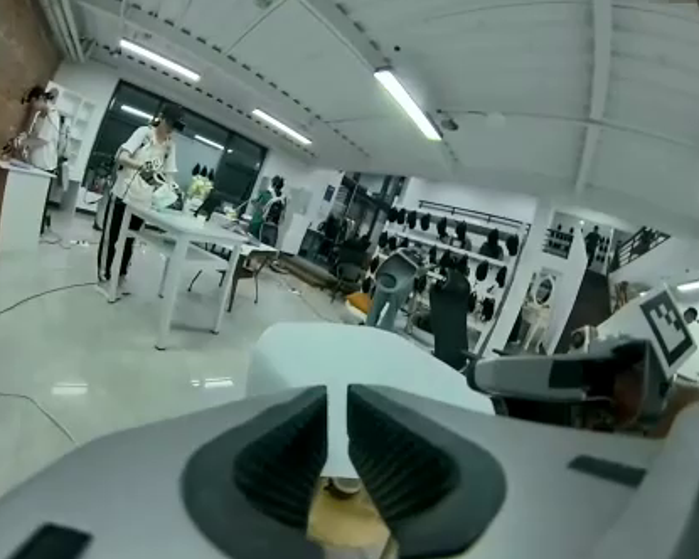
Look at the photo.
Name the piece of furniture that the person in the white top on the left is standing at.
A white table

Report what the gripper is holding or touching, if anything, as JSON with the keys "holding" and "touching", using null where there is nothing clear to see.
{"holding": null, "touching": null}

Distance of pixel (234, 59) relative to the long table at (199, 236), in m? Roughly is fine.
3.1 m.

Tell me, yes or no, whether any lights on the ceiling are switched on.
Yes, several are on.

